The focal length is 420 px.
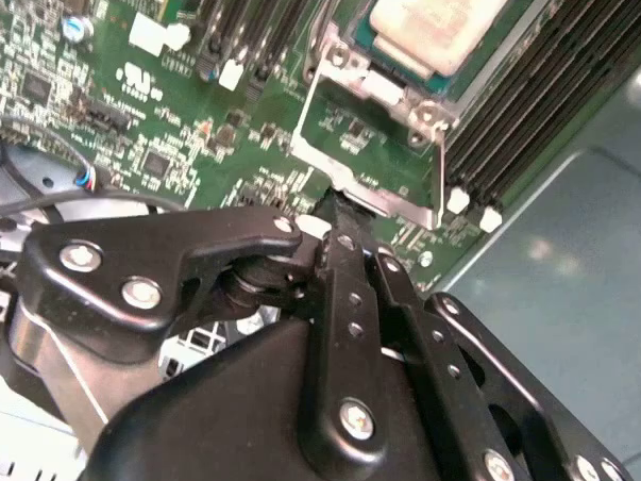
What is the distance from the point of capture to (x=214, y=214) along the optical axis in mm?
103

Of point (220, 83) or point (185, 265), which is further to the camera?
point (220, 83)

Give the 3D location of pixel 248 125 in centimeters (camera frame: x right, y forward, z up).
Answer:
(-3.3, 19.2, 5.3)

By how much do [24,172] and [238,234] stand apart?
0.589ft

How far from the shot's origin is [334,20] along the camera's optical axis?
0.550 feet

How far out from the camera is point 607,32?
0.173 m

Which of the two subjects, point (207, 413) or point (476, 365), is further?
point (476, 365)

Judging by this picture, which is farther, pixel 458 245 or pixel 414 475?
pixel 458 245

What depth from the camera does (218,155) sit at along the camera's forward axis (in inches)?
7.86

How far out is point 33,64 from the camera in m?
0.176

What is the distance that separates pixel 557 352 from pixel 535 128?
0.099 metres

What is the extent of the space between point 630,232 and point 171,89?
192 millimetres

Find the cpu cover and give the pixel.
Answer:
[394,198]

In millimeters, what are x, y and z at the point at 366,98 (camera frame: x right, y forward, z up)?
(20, 186, 63)

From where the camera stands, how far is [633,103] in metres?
0.178

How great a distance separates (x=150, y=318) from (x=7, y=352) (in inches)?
1.18

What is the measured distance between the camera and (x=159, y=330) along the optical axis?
0.218 feet

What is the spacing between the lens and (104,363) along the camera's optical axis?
0.212ft
